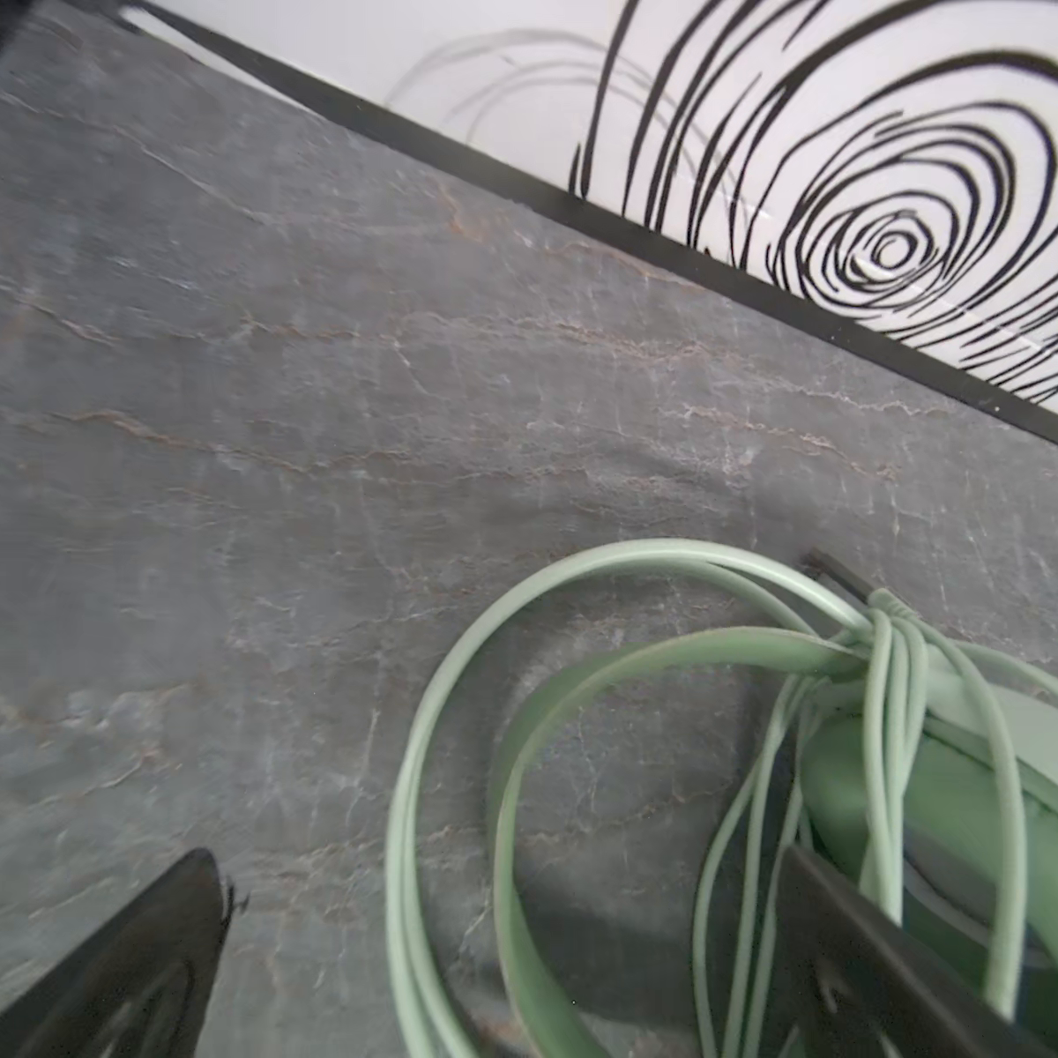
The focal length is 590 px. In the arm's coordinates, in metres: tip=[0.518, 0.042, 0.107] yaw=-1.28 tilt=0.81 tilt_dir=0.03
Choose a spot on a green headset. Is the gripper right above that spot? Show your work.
Green headset: pixel (993, 806)
Where the gripper would land: (416, 815)
Error right in the image ≈ 0.130 m
Error up in the image ≈ 0.005 m
Image right, in the arm's axes = (cos(yaw), sin(yaw)) = (cos(-1.28), sin(-1.28)) = (0.287, -0.958)
Image up, in the arm's axes = (-sin(yaw), cos(yaw)) = (0.958, 0.287)
Move = error right * image right + error up * image up = 0.130 * (0.287, -0.958) + 0.005 * (0.958, 0.287) = (0.042, -0.123) m
New position = tip + move = (0.518, 0.042) + (0.042, -0.123) = (0.560, -0.081) m
Length of the move = sqrt(0.042^2 + (-0.123)^2) = 0.130 m
Lined up (within 0.02 m)? 0.130 >= 0.02, so no
